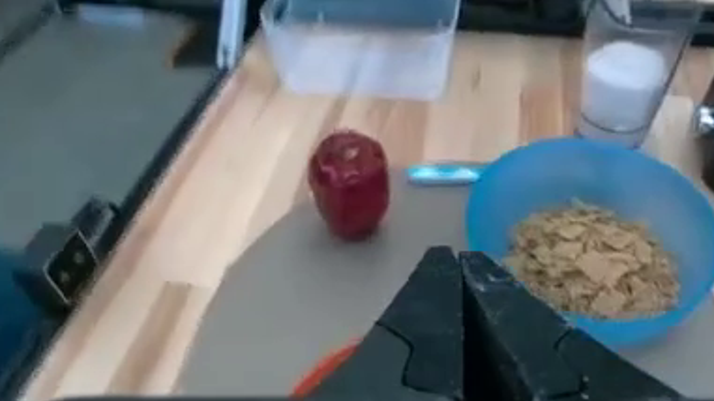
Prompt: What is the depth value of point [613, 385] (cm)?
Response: 5.9 centimetres.

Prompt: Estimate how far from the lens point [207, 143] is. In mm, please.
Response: 609 millimetres.

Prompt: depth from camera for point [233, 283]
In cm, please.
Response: 48.0 centimetres.

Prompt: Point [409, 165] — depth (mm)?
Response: 563 millimetres.

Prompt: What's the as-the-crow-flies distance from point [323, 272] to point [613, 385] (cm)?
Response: 42.7 centimetres.

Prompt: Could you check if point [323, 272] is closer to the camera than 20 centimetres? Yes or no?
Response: No.

